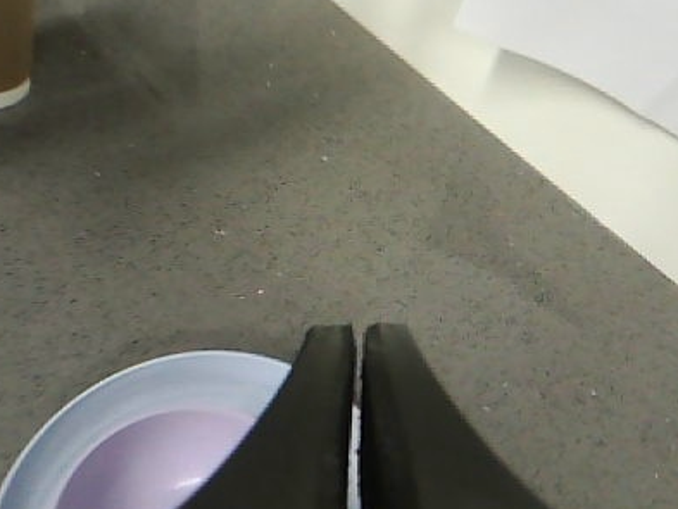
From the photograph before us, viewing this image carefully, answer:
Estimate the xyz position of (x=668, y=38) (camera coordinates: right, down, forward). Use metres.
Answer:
(0.221, -0.145, 0.558)

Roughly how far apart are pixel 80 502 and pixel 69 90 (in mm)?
354

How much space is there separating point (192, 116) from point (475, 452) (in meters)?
0.62

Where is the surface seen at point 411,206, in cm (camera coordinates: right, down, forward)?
(5.7, -3.8, 66.5)

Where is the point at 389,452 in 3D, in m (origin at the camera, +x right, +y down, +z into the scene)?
(0.005, 0.020, 0.087)

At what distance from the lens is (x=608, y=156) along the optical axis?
65.6 cm

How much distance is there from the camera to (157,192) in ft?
2.05

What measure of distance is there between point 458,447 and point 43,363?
481 mm

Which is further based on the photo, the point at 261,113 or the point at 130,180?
the point at 261,113

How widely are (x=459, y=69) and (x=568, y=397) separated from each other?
11.80 inches

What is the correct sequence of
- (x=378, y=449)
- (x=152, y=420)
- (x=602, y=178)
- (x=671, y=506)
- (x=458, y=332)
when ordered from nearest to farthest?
(x=378, y=449)
(x=152, y=420)
(x=671, y=506)
(x=458, y=332)
(x=602, y=178)

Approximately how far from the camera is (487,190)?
0.69m

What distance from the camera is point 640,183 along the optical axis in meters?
0.65

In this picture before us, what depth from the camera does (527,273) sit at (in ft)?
2.11

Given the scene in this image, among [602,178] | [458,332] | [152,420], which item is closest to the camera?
[152,420]

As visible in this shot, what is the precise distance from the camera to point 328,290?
598 mm

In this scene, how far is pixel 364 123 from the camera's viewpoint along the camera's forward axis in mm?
717

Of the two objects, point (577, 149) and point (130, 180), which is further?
point (577, 149)

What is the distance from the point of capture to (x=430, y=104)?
0.75 m

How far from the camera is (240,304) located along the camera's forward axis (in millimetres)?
578

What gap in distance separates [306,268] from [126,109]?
0.664ft

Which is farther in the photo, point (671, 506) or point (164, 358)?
point (671, 506)
